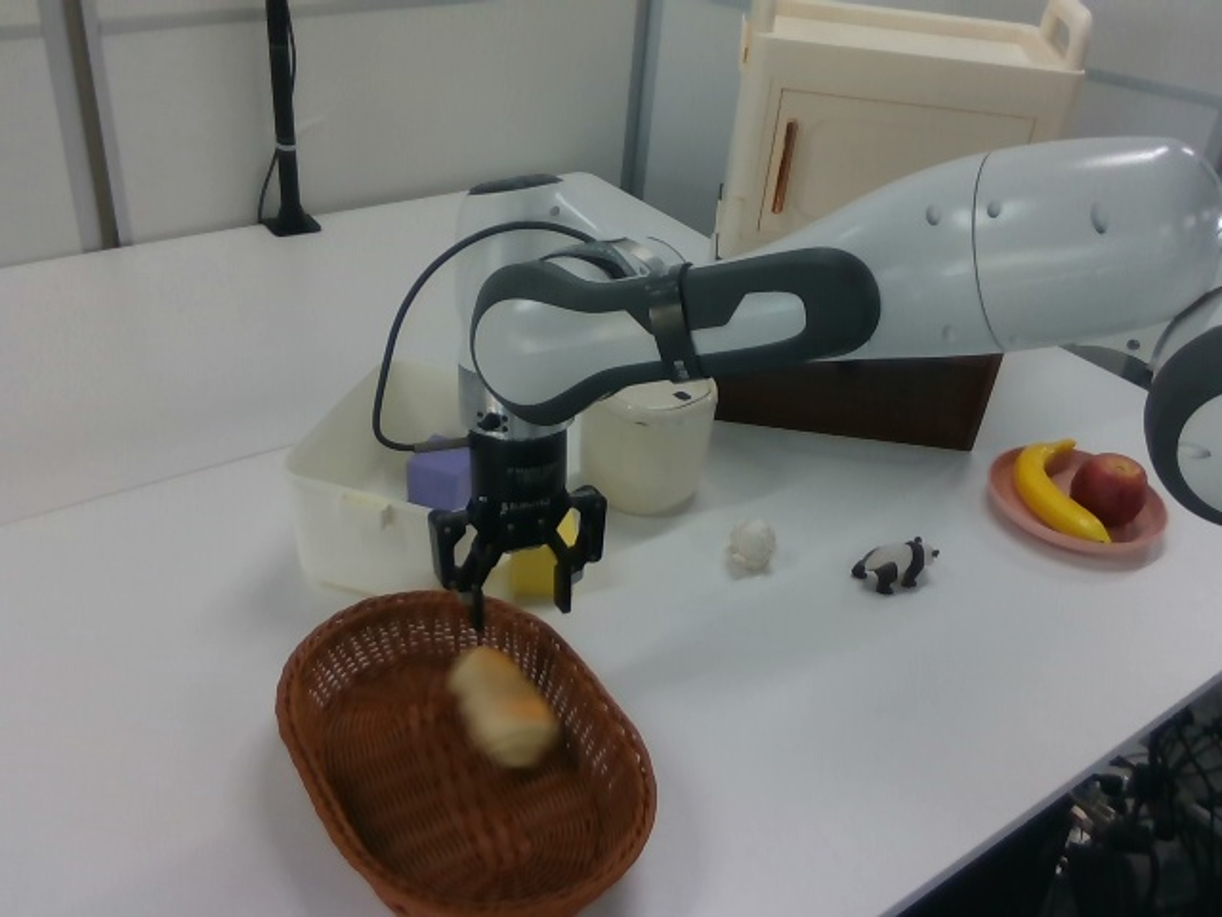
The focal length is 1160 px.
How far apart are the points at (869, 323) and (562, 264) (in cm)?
19.7
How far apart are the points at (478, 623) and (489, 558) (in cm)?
6.1
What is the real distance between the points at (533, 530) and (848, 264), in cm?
38.4
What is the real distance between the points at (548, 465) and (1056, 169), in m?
0.416
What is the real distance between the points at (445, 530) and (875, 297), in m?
0.395
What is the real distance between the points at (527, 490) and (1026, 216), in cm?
41.4
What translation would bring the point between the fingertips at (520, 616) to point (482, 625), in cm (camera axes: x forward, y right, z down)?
-2.5, -2.8, 0.4
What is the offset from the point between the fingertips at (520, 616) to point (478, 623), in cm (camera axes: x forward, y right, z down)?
-2.7, -3.1, 0.2
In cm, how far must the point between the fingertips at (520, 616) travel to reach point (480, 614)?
4.2
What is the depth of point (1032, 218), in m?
0.586
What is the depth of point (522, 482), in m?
0.862
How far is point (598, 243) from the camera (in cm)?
76.5
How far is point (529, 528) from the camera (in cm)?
90.9
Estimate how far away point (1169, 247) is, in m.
0.562
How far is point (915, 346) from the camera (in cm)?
64.0
